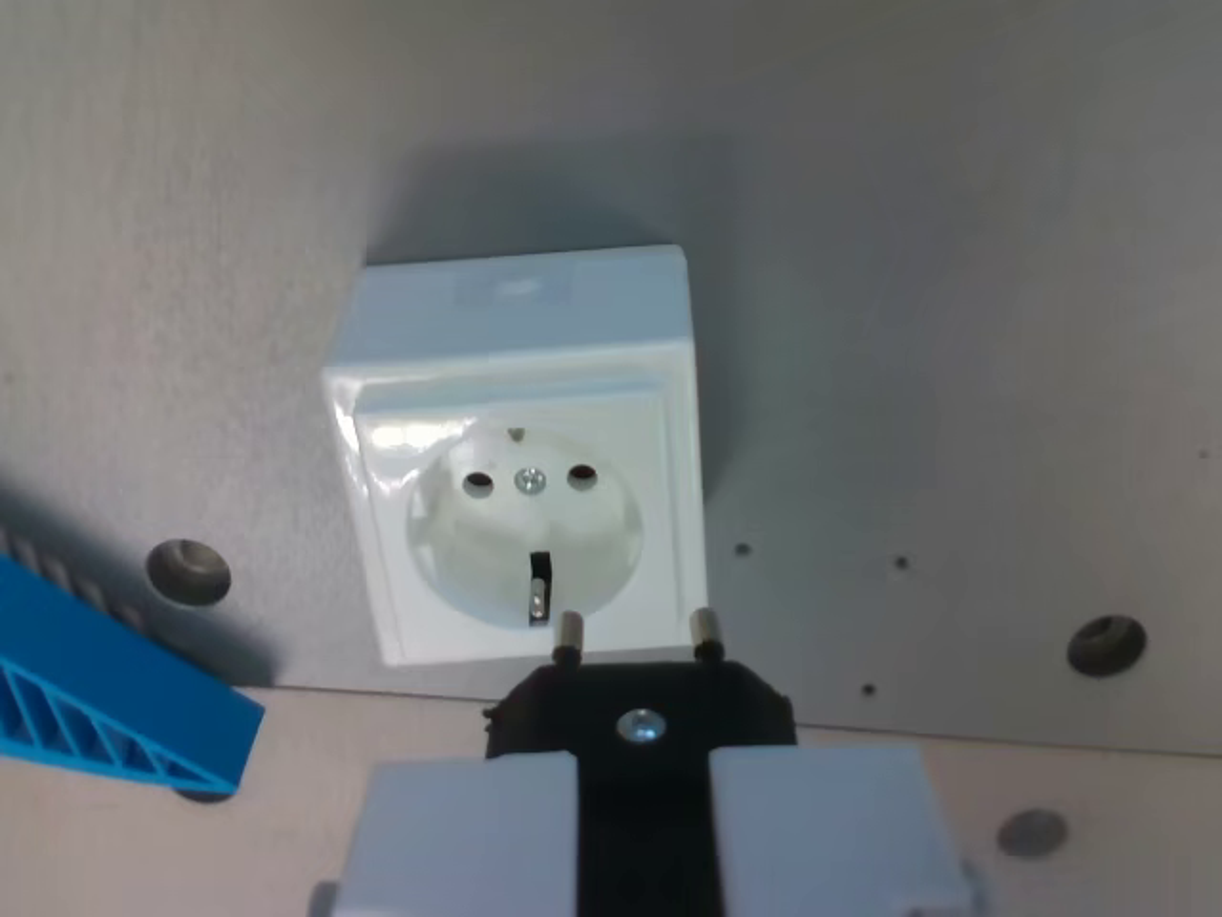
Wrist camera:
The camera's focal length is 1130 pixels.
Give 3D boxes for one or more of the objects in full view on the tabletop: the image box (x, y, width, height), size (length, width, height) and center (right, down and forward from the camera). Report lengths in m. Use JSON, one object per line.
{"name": "white power socket", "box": [323, 246, 383, 419], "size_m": [0.060, 0.060, 0.051], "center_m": [-0.014, -0.003, 0.215]}

